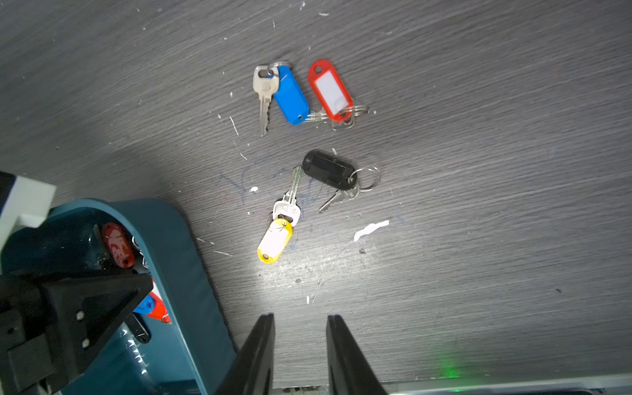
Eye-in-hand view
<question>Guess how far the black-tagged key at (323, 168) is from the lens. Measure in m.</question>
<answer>0.191 m</answer>
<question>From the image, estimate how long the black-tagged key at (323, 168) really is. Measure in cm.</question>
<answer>4.8 cm</answer>
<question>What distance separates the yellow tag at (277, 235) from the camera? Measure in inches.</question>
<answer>8.4 in</answer>
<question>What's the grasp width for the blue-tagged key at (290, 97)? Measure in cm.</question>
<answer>2.2 cm</answer>
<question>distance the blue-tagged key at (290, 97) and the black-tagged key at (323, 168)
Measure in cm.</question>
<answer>6.0 cm</answer>
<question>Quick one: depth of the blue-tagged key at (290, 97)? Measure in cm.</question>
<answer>18.2 cm</answer>
